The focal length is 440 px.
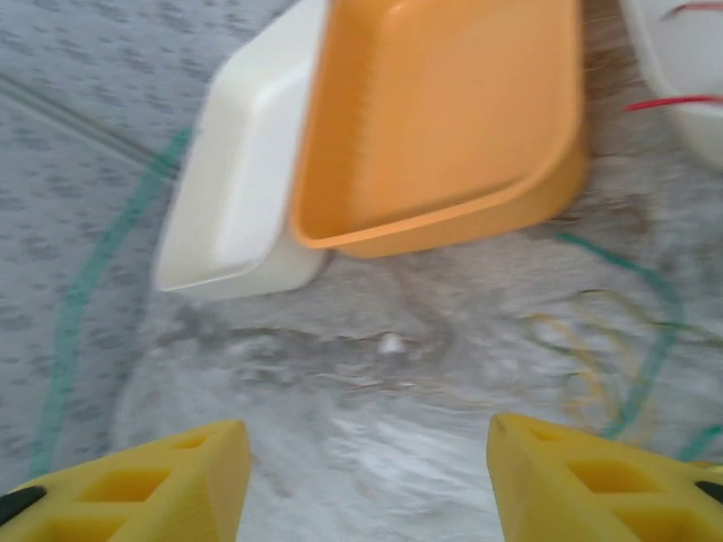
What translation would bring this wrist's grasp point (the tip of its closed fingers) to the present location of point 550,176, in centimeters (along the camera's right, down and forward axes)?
(10.5, -8.9, 15.5)

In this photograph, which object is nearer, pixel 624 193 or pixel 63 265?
pixel 624 193

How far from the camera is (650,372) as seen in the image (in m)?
0.24

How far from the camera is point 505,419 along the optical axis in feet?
0.28

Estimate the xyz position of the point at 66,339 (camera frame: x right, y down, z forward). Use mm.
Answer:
(-473, 108, 695)

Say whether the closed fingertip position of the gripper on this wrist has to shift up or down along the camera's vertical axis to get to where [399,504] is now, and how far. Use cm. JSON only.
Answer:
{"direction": "down", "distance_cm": 13.1}

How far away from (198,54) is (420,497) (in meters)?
0.64

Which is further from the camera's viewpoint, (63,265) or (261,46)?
(63,265)

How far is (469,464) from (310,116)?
1.105 ft

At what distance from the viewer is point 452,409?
1.021ft

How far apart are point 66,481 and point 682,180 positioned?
31.8 cm

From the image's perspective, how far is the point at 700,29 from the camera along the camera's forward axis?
0.28 metres

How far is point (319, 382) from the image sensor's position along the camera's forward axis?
1.337 ft

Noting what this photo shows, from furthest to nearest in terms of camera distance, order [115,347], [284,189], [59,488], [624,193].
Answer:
1. [115,347]
2. [284,189]
3. [624,193]
4. [59,488]

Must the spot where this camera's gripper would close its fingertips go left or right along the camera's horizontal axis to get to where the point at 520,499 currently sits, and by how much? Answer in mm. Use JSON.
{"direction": "right", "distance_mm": 27}

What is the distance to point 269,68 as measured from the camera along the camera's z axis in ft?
2.08

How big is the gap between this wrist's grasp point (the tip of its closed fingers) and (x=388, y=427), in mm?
263

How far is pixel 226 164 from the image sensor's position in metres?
0.64

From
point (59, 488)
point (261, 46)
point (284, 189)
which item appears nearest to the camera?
point (59, 488)

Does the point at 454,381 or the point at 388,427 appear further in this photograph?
the point at 388,427

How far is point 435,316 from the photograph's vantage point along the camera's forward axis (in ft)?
1.14

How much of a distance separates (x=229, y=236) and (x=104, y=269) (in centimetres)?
30.9

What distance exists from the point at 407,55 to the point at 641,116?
0.26 m

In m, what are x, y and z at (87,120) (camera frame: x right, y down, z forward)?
(-0.487, -0.268, 0.772)

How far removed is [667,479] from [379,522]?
11.77 inches

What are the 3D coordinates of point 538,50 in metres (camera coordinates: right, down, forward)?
(0.143, -0.181, 0.357)

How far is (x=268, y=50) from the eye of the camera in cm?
60.4
